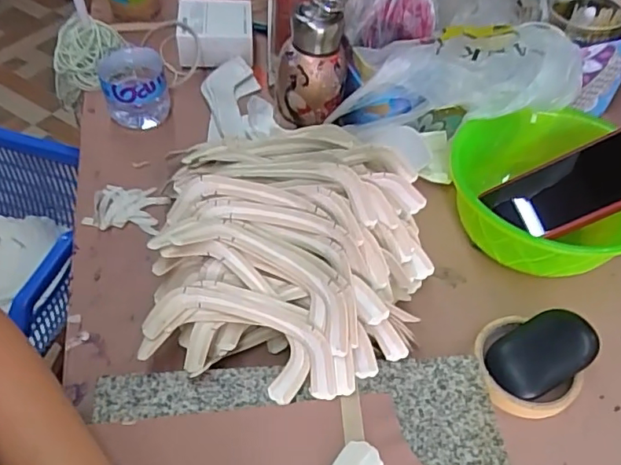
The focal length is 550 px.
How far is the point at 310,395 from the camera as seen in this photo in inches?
15.75

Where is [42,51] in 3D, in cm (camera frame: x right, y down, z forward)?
(-95.7, -62.7, 204.3)

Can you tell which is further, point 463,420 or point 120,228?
point 120,228

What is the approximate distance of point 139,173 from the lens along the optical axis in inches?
23.65

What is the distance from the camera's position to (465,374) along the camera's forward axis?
420mm

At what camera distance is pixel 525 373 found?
437 mm

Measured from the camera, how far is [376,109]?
596 millimetres

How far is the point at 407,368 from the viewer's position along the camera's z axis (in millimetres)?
422

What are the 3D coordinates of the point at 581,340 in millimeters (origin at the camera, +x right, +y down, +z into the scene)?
(219, 90, 439)

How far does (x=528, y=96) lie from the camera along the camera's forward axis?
53.2 cm

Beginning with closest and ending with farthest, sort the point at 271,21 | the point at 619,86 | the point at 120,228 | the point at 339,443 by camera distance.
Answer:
the point at 339,443
the point at 120,228
the point at 619,86
the point at 271,21

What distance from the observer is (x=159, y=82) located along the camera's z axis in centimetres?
61.8

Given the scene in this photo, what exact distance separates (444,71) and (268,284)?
28.1cm

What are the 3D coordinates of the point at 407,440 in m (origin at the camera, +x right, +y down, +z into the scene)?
(0.070, 0.152, 0.381)

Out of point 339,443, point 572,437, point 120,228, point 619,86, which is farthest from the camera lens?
point 619,86

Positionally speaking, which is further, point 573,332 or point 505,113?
point 505,113

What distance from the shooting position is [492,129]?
574 mm

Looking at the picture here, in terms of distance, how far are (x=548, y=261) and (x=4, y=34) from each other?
2.26 metres

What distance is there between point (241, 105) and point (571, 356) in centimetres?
45.3

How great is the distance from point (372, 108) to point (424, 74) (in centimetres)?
6.3

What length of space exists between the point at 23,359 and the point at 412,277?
0.31 m

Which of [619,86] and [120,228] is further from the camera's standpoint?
[619,86]

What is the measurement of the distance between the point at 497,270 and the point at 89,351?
0.38 metres
